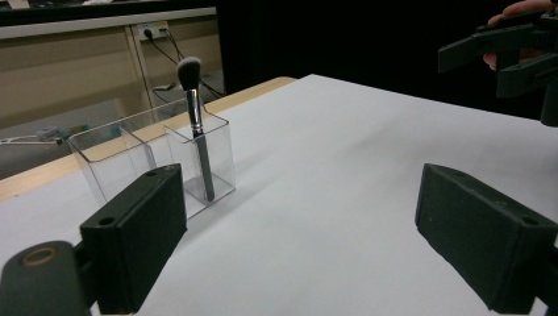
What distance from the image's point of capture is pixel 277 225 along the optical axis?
29.0cm

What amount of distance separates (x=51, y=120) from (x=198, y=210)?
221.3cm

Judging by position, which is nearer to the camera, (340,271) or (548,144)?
(340,271)

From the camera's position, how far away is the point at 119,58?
1.508 metres

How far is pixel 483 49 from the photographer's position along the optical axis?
0.282m

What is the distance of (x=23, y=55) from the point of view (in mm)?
1235

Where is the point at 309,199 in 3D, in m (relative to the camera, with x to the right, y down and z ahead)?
(0.035, 0.047, 0.325)

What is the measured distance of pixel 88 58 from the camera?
1.409 m

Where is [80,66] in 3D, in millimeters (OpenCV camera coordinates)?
(-978, -454, 1399)

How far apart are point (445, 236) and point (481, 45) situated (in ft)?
0.938

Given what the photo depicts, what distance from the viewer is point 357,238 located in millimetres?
275

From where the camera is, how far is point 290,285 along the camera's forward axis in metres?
0.234

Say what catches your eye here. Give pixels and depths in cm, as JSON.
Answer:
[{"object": "organiser", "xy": [152, 158], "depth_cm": 23.7}]

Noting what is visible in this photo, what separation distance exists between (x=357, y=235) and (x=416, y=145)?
0.210 m

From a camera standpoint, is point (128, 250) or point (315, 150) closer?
point (128, 250)

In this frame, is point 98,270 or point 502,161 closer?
point 98,270

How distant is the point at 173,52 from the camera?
66.22 inches
